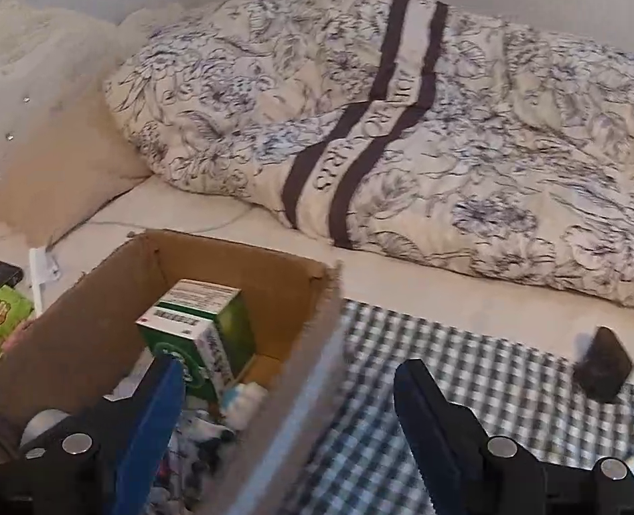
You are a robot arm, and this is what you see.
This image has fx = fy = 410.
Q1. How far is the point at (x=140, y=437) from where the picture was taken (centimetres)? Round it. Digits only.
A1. 8

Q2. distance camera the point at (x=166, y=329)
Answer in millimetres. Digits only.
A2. 350

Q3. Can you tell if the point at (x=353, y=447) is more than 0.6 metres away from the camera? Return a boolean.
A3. false

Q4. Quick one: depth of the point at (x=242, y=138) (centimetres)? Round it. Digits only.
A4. 70

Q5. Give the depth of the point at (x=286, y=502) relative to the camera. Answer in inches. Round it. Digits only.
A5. 12

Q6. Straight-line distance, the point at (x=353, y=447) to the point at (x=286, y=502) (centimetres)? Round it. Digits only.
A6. 8

